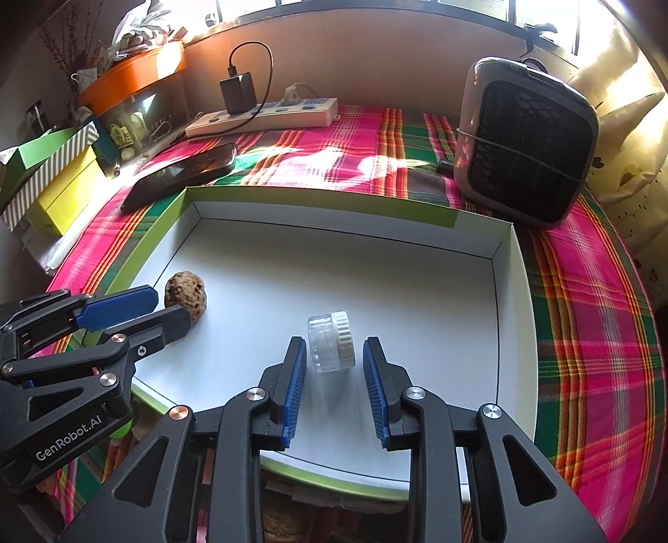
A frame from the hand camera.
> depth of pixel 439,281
Approx. 14.9 cm.
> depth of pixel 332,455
Approx. 9.9 cm.
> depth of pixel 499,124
Approx. 12.9 cm.
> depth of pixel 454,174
Approx. 19.5 cm.
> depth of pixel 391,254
Approx. 16.3 cm.
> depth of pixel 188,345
Approx. 13.5 cm.
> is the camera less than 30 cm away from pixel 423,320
Yes.
